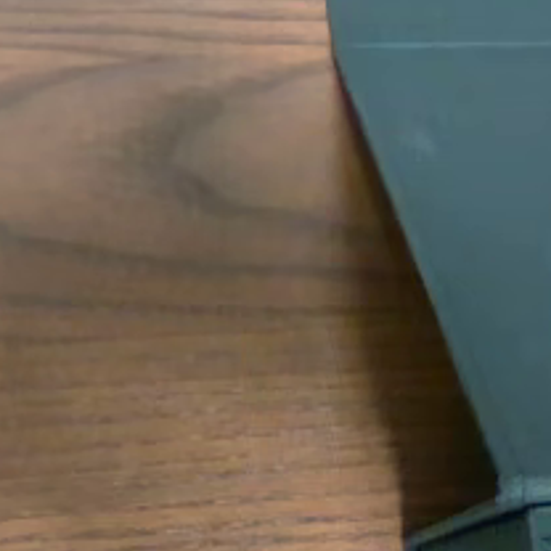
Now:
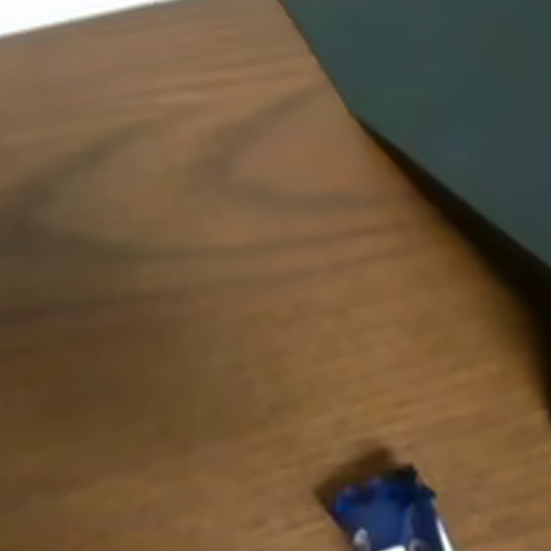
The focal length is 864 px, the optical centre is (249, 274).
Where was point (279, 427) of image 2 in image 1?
[133, 513]
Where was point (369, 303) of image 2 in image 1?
[302, 370]
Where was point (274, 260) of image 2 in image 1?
[195, 286]
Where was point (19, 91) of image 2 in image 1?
out of view
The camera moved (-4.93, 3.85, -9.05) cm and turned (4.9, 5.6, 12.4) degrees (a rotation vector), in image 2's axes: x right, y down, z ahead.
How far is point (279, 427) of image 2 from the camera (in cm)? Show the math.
Match in image 1: (133, 513)
Lens distortion: small
Corrected for the turn = (133, 513) rotated by (-4.9, -5.6, -12.4) degrees = (107, 628)
Shift in y = 628 - 427 = 201 px
Pixels from centre = 628 - 274 = 354 px
Depth = (focal length * move down - pixels from centre * move ahead) / shift = (864 * 3.85 - 354 * (-9.05)) / 201 = (3326.4 - (-3203.7)) / 201 = 6530.1 / 201 = 32.5 cm
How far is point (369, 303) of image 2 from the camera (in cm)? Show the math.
Match in image 1: (302, 370)
Lens distortion: small
Corrected for the turn = (302, 370) rotated by (-4.9, -5.6, -12.4) degrees = (246, 440)
Shift in y = 440 - 303 = 137 px
Pixels from centre = 440 - 274 = 166 px
Depth = (focal length * move down - pixels from centre * move ahead) / shift = (864 * 3.85 - 166 * (-9.05)) / 137 = (3326.4 - (-1502.3)) / 137 = 4828.7 / 137 = 35.2 cm
